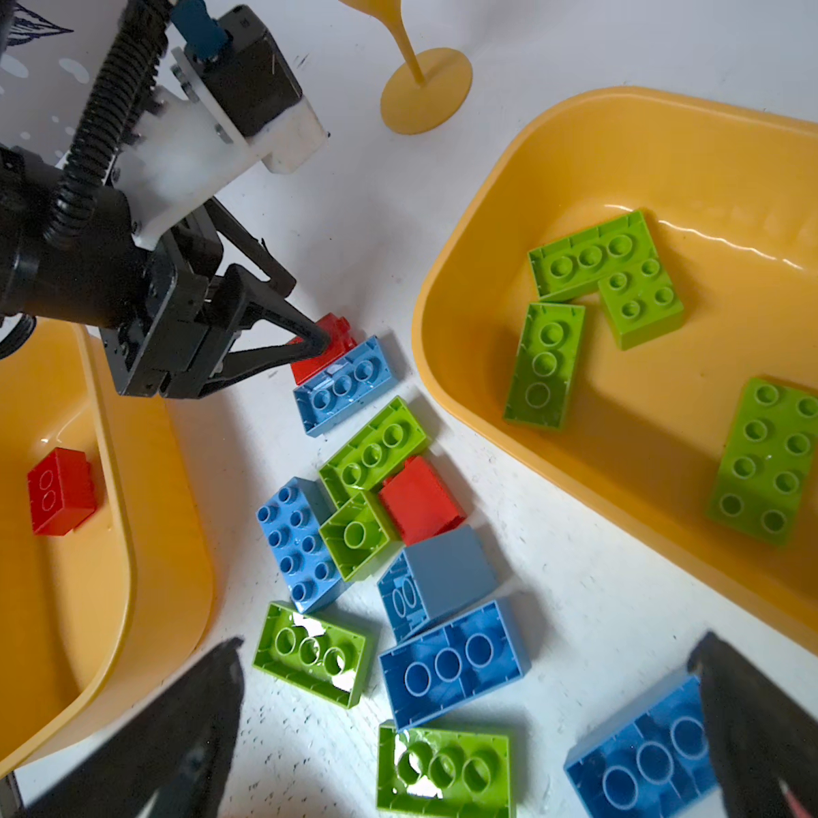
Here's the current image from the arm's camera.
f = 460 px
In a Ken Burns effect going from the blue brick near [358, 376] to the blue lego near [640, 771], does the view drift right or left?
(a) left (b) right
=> b
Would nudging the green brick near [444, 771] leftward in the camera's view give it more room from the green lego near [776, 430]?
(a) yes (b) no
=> a
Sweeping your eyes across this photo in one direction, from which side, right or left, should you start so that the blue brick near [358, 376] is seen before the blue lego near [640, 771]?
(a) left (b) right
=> a
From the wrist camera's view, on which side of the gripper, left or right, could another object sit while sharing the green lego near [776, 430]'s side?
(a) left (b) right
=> b
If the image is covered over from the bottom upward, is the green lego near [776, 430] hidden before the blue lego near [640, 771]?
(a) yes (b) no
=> b
